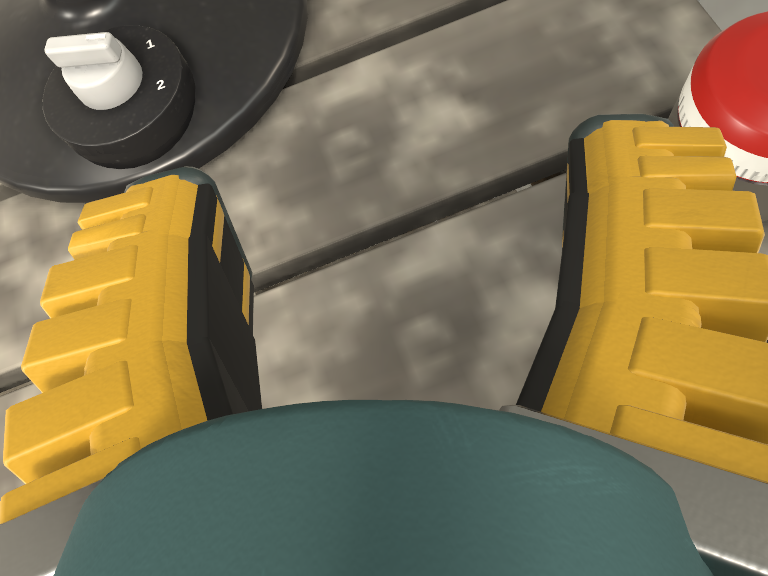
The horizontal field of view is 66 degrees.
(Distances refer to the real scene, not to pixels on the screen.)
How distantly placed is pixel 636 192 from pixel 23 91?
31.4 centimetres

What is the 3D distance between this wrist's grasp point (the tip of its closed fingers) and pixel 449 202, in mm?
165

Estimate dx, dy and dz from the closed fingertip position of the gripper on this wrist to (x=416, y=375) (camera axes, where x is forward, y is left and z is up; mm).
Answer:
(127, -11, -47)

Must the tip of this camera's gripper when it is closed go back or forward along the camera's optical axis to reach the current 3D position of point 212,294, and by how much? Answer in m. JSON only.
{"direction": "back", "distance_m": 0.023}

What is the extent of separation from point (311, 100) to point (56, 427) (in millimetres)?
258

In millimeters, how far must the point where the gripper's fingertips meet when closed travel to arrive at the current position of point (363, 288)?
145

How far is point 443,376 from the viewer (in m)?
0.243

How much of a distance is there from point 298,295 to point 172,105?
10.5cm

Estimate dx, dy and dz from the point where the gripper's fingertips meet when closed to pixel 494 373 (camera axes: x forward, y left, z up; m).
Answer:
(0.123, -0.043, -0.045)

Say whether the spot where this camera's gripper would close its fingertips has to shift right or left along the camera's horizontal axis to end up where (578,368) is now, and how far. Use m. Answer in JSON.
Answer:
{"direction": "right", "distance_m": 0.020}

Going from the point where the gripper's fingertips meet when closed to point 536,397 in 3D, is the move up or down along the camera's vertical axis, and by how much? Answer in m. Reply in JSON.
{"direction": "down", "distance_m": 0.023}

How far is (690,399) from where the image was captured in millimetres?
64

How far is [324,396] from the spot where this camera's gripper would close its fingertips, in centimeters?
14.4

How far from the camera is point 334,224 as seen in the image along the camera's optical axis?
276mm

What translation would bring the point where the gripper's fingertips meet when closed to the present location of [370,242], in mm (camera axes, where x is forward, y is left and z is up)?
(168, 8, 11)

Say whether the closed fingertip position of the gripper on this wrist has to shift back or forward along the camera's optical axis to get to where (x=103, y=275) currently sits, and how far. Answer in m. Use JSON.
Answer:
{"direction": "back", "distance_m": 0.025}

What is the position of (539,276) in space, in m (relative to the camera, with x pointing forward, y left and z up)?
(0.253, -0.066, 0.005)

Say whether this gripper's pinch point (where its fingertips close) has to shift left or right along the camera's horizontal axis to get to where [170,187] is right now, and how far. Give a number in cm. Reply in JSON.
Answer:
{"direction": "left", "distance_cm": 4.2}

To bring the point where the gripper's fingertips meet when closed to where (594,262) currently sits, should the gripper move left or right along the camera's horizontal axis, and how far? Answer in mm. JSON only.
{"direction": "right", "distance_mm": 27}

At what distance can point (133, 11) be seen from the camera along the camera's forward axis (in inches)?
11.54
